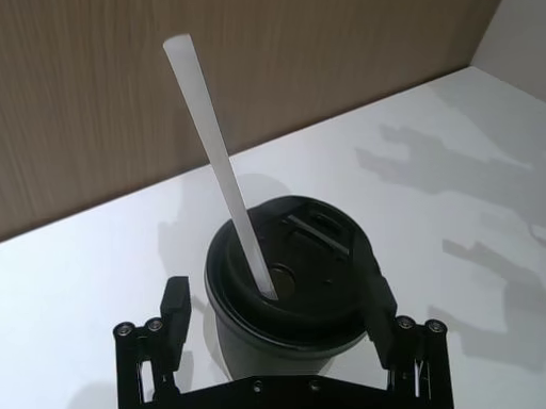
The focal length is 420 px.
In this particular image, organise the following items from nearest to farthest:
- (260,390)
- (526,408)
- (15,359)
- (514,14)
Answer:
(260,390), (15,359), (526,408), (514,14)

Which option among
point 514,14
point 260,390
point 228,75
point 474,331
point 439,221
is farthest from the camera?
point 514,14

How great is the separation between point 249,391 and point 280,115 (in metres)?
0.345

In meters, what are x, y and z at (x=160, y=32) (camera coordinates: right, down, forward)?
(-0.078, -0.119, 0.286)

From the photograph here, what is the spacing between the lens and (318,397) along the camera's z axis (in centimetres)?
12.7

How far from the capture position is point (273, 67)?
38.5 centimetres

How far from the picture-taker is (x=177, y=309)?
163mm

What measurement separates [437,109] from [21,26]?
1.625 feet

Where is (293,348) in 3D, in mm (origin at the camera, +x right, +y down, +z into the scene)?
(9, 62, 180)

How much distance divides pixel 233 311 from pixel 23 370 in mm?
151

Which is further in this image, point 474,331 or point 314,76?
point 314,76

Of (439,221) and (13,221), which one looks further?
(439,221)

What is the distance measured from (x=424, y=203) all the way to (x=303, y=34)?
0.657 feet

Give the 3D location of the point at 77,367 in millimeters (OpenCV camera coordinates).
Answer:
(-119, 99, 249)

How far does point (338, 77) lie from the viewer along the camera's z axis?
0.465 m

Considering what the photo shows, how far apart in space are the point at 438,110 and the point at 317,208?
413 millimetres

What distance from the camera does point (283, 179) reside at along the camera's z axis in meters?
0.404

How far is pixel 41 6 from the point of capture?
0.227 m

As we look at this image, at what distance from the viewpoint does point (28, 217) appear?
1.011 ft

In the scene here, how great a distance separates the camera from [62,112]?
0.275m

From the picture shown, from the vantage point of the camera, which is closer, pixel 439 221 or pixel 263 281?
pixel 263 281

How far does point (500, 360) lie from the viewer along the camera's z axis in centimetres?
30.5

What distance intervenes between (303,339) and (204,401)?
0.066 m
